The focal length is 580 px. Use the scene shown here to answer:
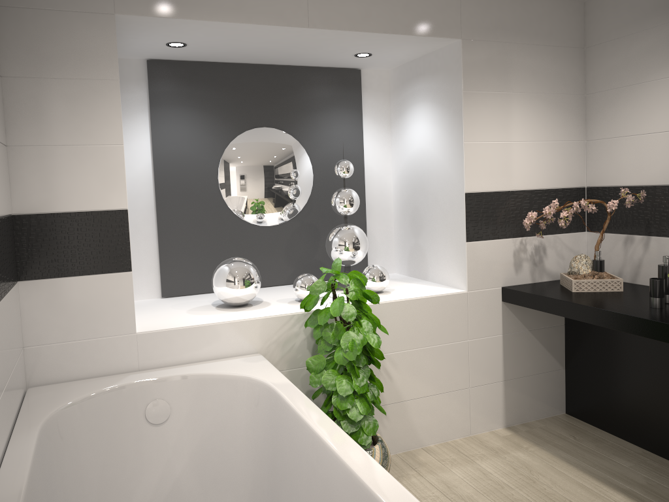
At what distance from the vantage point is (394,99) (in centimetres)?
391

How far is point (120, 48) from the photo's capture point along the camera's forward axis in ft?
10.1

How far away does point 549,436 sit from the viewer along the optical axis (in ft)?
10.8

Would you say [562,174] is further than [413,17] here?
Yes

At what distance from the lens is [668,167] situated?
306 centimetres

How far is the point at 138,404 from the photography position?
97.0 inches

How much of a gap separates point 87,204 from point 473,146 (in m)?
2.02

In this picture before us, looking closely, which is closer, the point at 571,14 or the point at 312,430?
the point at 312,430

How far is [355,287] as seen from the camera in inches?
107

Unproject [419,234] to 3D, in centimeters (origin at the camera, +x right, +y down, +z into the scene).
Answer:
(55, 2, 373)

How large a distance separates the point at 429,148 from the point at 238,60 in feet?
4.18

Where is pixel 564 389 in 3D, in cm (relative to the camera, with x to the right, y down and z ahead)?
(143, 98, 360)

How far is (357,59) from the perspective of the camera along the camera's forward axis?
3584mm

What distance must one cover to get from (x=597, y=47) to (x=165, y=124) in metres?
2.59

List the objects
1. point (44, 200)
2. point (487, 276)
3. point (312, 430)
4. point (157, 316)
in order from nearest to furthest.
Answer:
point (312, 430) → point (44, 200) → point (157, 316) → point (487, 276)

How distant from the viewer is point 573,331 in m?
3.51

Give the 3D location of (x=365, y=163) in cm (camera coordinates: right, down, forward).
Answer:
(21, -47, 393)

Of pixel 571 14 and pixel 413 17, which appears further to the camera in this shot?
pixel 571 14

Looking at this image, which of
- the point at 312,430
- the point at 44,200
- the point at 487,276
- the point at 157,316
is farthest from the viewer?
the point at 487,276

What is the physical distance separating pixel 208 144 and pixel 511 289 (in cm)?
197

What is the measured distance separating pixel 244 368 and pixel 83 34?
1.59m

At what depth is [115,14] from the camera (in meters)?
2.51

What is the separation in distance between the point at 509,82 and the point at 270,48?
54.1 inches
